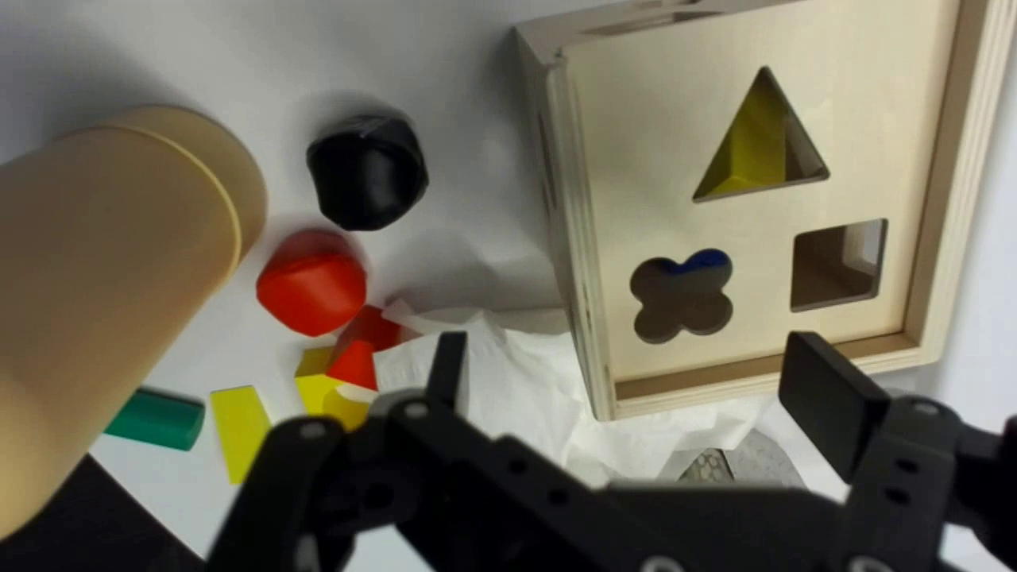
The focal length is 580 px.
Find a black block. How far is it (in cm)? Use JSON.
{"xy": [368, 171], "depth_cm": 27.1}
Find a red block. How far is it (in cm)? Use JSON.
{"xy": [312, 286], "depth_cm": 30.3}
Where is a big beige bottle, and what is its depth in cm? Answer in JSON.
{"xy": [118, 263], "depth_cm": 19.9}
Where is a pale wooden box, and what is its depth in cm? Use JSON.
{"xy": [747, 227], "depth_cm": 21.3}
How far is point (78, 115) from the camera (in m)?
0.295
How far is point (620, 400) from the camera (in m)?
0.236
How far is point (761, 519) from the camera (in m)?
0.089
